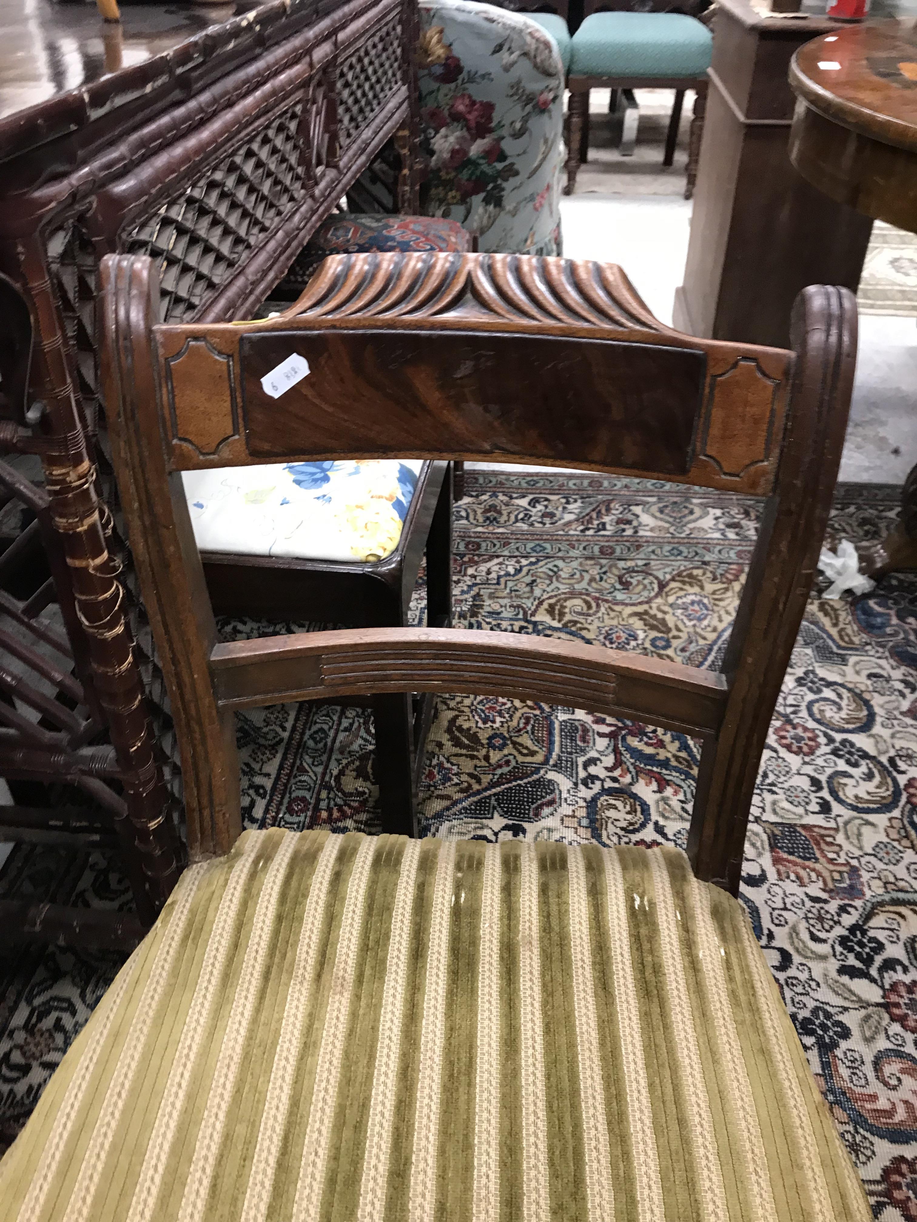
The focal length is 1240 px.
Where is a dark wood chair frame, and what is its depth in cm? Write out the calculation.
Location: (499, 407)
Endpoints: (120, 462), (829, 505)
Size in the image = √((829 - 120)² + (505 - 462)²) = 710 px
Real size ≈ 45.9 cm
Distance = focal length × real size / size in the image = 1240 × 45.9 / 710 = 80.2 cm
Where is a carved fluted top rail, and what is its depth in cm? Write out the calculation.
Location: (475, 375)
Endpoints: (162, 361), (787, 390)
Size in the image = √((787 - 162)² + (390 - 361)²) = 626 px
Real size ≈ 40.1 cm
Distance = focal length × real size / size in the image = 1240 × 40.1 / 626 = 79.4 cm
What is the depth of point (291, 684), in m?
0.904
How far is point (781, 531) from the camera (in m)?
0.788
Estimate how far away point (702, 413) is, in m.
0.780
